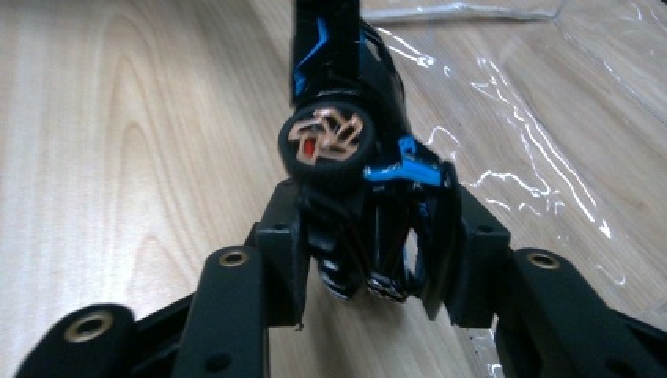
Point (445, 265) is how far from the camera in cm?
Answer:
8.0 centimetres
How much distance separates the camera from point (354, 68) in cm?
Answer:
8.1 centimetres
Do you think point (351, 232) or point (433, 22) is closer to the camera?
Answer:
point (351, 232)
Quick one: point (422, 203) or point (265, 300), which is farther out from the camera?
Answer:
point (422, 203)
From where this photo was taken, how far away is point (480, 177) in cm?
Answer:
16.7 centimetres
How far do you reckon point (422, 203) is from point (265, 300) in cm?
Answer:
4.5 centimetres
